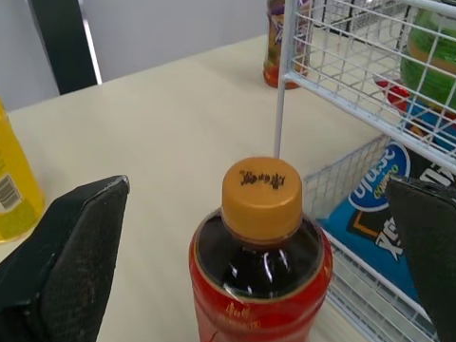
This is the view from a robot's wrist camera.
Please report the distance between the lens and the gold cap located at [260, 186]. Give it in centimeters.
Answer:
From the viewpoint of this photo, the gold cap located at [260, 186] is 13.7 cm away.
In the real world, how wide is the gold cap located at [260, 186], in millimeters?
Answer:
From the image, the width of the gold cap located at [260, 186] is estimated at 29 mm.
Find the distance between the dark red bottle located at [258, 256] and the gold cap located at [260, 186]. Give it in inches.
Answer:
The distance of the dark red bottle located at [258, 256] from the gold cap located at [260, 186] is about 1.2 in.
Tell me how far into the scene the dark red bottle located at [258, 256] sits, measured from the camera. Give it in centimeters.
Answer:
The camera sees the dark red bottle located at [258, 256] at a depth of 14.7 cm.
